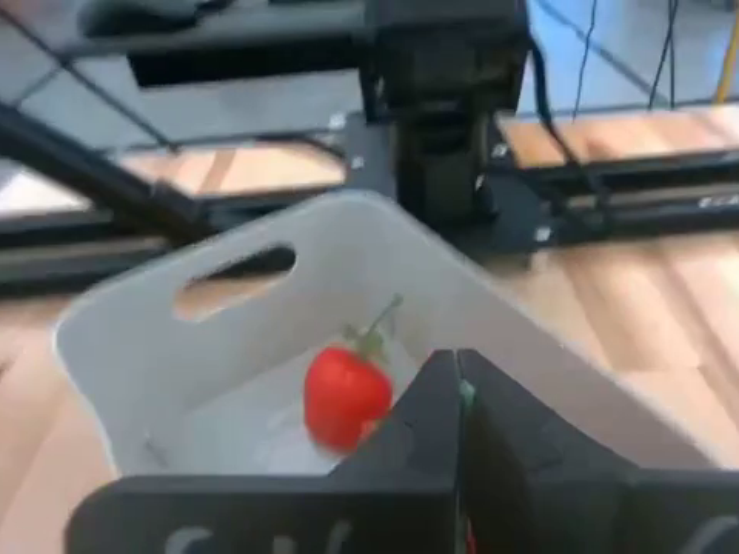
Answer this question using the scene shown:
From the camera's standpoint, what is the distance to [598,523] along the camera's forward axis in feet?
0.14

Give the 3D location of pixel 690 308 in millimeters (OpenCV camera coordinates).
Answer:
(179, 18, 263)

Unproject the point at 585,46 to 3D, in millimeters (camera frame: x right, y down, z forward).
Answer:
(1266, -1346, 2816)

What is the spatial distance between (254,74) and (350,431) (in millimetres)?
468

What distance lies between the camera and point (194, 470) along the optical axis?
22.2 centimetres

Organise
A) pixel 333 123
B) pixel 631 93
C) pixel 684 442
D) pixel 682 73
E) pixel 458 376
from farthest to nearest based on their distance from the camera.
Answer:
pixel 682 73 > pixel 631 93 > pixel 333 123 > pixel 684 442 > pixel 458 376

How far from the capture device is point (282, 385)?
25.1 cm

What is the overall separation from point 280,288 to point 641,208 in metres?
0.24

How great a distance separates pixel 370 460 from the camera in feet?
0.20

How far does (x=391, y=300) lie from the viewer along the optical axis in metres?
0.24

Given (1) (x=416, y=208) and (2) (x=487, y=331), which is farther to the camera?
(1) (x=416, y=208)

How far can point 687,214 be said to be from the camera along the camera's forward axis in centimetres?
30.5

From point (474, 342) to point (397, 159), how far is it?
0.14 m

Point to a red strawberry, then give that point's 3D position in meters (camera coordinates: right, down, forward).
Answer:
(347, 391), at (-0.009, 0.047, 0.208)

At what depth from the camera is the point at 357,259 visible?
242mm

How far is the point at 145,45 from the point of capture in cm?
53.5

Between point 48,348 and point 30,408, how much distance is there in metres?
0.04

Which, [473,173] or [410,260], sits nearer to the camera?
[410,260]
